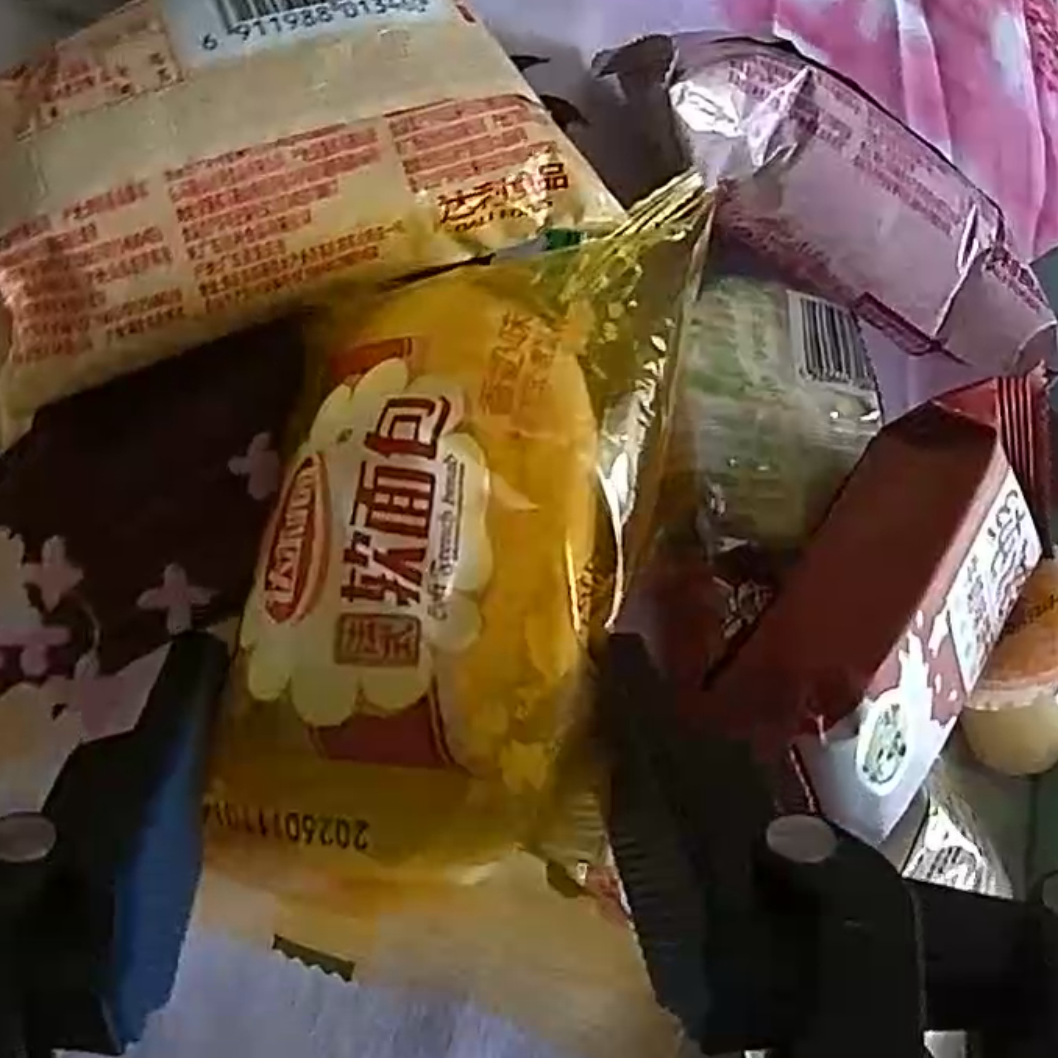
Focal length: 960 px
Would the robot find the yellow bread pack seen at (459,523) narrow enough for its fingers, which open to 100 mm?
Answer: Yes.
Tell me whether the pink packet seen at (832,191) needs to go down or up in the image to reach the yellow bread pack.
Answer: Down.
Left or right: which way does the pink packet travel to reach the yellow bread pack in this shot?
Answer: Left.
